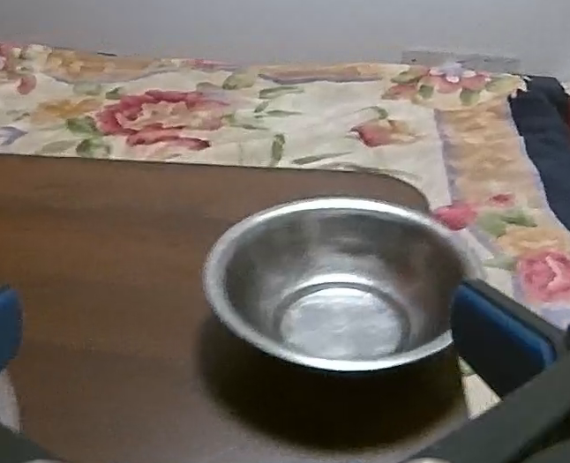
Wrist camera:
the spot at pixel (285,448) camera depth - 26.6 centimeters
the spot at pixel (249,242) depth estimate - 34.2 centimeters
closer: the spot at pixel (396,265) or the spot at pixel (448,27) - The spot at pixel (396,265)
camera proximity the spot at pixel (535,289) vs the spot at pixel (164,33) - The spot at pixel (535,289)
sensor-to-spot at pixel (43,109) distance - 127.5 centimeters
